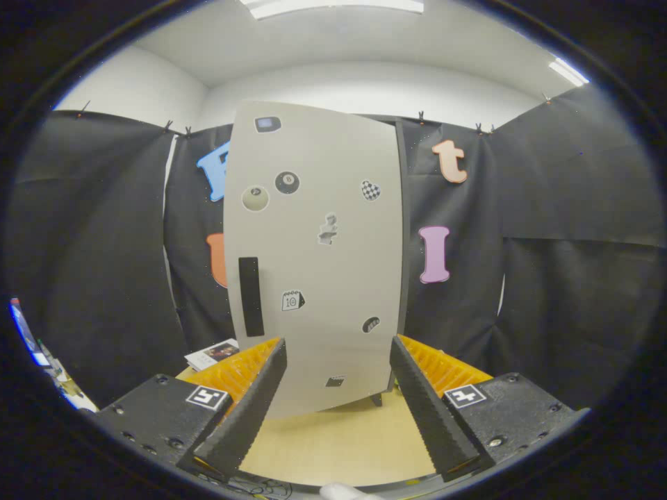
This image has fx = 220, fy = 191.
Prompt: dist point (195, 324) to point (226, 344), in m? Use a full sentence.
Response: The straight-line distance between point (195, 324) and point (226, 344) is 0.308 m.

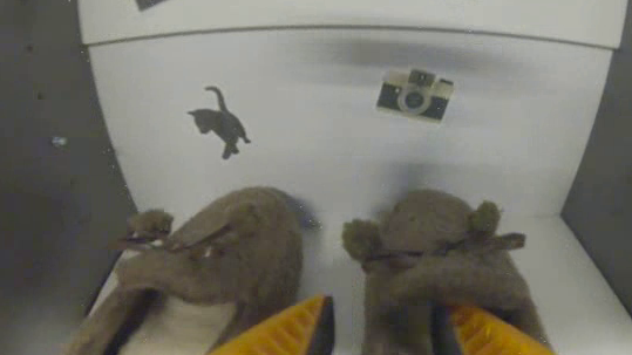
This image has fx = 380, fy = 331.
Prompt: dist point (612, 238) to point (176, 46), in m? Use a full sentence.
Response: The straight-line distance between point (612, 238) and point (176, 46) is 0.303 m.

